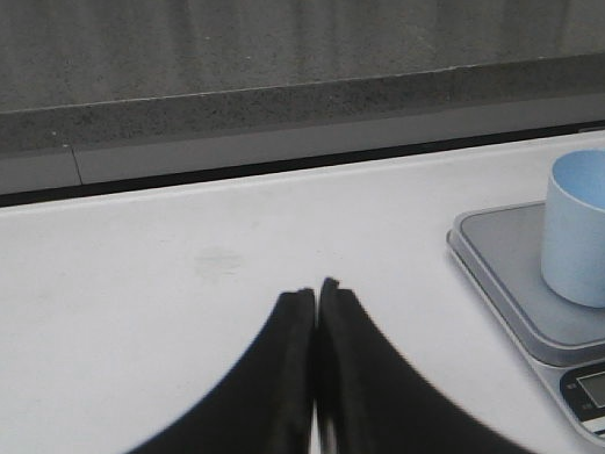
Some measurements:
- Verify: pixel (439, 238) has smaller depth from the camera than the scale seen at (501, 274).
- no
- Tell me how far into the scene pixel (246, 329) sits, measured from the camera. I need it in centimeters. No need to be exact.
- 42 centimeters
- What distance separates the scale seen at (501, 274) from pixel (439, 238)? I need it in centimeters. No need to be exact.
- 10 centimeters
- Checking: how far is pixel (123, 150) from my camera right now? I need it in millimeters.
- 555 millimeters
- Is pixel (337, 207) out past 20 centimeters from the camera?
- yes
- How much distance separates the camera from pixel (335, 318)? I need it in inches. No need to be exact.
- 4 inches
